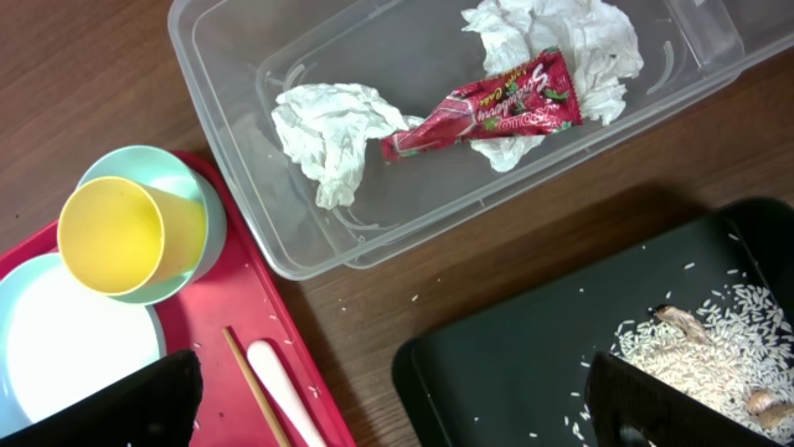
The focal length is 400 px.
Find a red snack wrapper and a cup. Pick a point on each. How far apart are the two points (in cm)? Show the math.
Red snack wrapper: pixel (522, 103), depth: about 27.0 cm
Cup: pixel (130, 227), depth: about 28.7 cm
Difference across the image: about 28.8 cm
Depth difference = 28.7 - 27.0 = 1.7 cm
Total distance = sqrt(difference across the image^2 + depth difference^2) = sqrt(28.8^2 + 1.7^2) = 28.9 cm
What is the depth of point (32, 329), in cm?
35.7
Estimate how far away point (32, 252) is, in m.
0.355
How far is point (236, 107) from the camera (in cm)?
26.3
